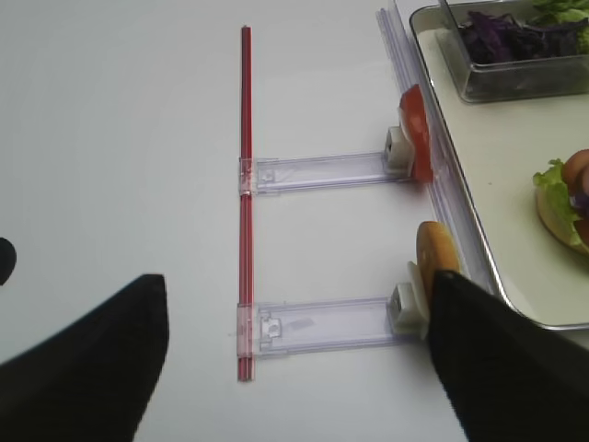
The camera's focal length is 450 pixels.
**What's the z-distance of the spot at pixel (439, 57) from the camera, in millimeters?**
Approx. 489 mm.

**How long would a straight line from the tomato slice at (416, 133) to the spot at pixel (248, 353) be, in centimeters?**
Approx. 21 cm.

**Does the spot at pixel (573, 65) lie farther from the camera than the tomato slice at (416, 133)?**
Yes.

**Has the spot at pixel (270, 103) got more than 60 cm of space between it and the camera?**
No.

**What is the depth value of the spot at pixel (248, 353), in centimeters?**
Approx. 33 cm.

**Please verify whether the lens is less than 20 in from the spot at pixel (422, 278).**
Yes.

